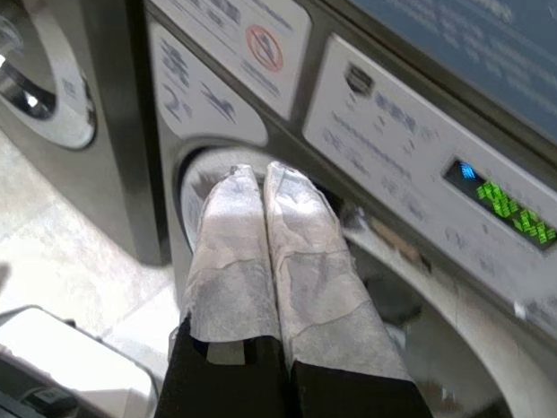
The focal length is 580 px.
Prompt: Camera-to-spot at pixel <387, 24> range in centimetres?
Response: 30.0 cm

Prompt: What depth would a depth sensor at the camera report for the spot at pixel <435, 63> in centimetres?
Response: 29.8 cm

Prompt: Tell me the distance from the viewpoint to the spot at pixel <413, 104>. Measure in centimetres.
Response: 32.8 cm

